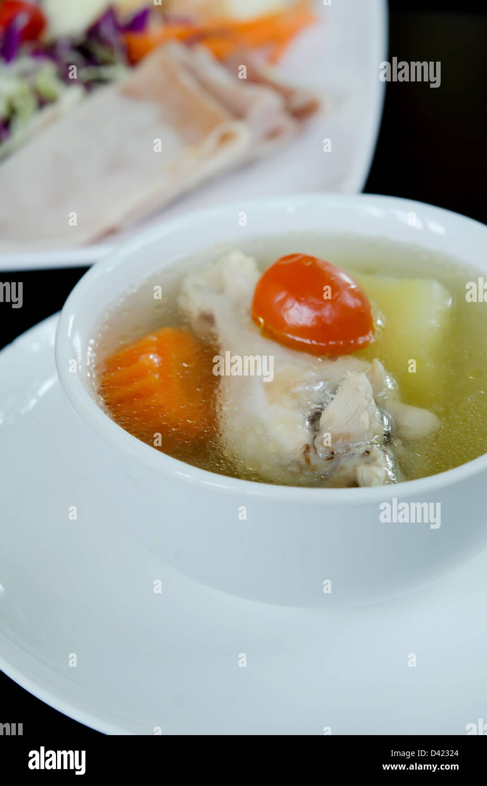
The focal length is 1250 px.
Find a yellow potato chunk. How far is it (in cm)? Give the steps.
Location: (410, 333)
Endpoints: (396, 278), (428, 404)
Size in the image = √((428 − 396)² + (404 − 278)²) = 130 px
True size ≈ 3.2 cm
Distance = focal length × true size / size in the image = 1250 × 3.2 / 130 = 30.8 cm
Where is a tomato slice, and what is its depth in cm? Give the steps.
Location: (311, 307)
Endpoints: (258, 284), (373, 332)
Size in the image = √((373 − 258)² + (332 − 284)²) = 125 px
True size ≈ 2.9 cm
Distance = focal length × true size / size in the image = 1250 × 2.9 / 125 = 29.0 cm
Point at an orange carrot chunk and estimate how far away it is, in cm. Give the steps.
Location: (161, 387)
Endpoints: (133, 342), (196, 439)
Size in the image = √((196 − 133)² + (439 − 342)²) = 116 px
True size ≈ 2.7 cm
Distance = focal length × true size / size in the image = 1250 × 2.7 / 116 = 29.1 cm
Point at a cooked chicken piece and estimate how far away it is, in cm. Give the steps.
Location: (295, 397)
Endpoints: (182, 286), (392, 482)
Size in the image = √((392 − 182)² + (482 − 286)²) = 287 px
True size ≈ 6.4 cm
Distance = focal length × true size / size in the image = 1250 × 6.4 / 287 = 27.9 cm
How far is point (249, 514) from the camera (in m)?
0.242
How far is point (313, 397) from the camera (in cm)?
28.1
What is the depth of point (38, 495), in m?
0.288
